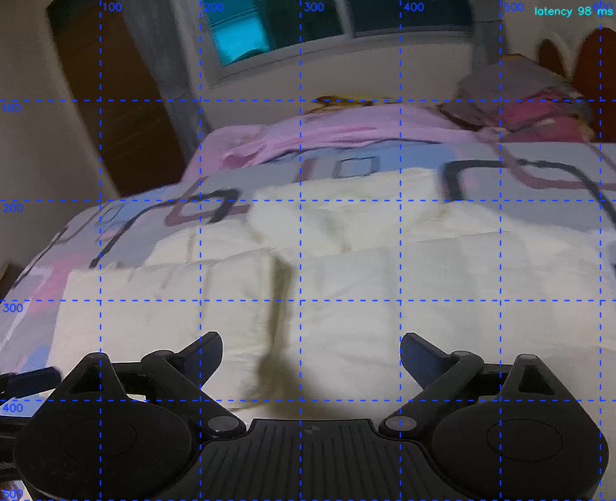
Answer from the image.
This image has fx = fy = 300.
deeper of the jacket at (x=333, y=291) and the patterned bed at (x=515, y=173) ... The patterned bed.
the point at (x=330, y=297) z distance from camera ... 25 cm.
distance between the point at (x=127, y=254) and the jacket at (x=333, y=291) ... 37 cm.
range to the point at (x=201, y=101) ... 172 cm.
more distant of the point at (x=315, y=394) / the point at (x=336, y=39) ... The point at (x=336, y=39).
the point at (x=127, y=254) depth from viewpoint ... 43 cm.
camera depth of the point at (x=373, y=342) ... 20 cm.
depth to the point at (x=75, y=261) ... 47 cm.
